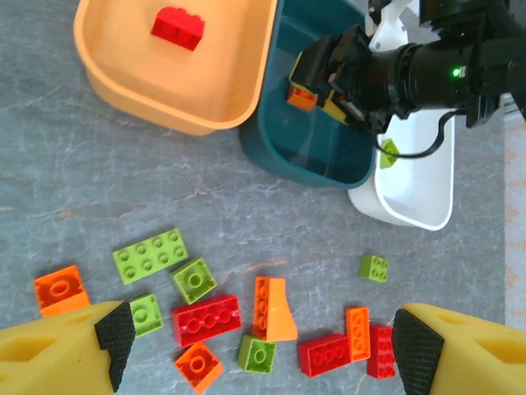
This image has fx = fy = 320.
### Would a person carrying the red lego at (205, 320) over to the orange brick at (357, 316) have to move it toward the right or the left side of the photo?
Right

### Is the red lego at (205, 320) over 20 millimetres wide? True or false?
True

